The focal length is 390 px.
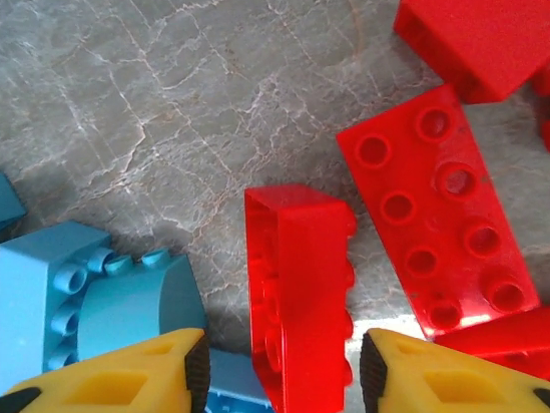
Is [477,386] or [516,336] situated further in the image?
[516,336]

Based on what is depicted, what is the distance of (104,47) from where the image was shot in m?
0.135

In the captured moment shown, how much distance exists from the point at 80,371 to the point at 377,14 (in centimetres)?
11.4

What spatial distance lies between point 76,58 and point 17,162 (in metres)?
0.050

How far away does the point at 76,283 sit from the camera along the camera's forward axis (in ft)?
0.433

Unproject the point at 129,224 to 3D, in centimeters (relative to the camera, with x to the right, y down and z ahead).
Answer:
(-5.5, 0.7, 14.8)

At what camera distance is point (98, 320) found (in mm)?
129

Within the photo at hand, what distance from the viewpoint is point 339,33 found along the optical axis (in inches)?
4.54

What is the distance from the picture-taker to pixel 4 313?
0.131 metres

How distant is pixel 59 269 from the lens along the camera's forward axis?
127 millimetres

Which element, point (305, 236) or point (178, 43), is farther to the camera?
point (178, 43)

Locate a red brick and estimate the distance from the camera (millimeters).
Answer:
[300,302], 101 millimeters

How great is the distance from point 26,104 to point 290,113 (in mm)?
102

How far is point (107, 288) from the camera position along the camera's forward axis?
134 millimetres

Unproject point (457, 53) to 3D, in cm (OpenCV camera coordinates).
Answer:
(3.9, -3.3, 8.2)

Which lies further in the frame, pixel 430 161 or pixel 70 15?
pixel 70 15

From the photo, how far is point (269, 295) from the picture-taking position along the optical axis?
0.113m

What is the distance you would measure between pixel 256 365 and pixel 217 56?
0.336 ft
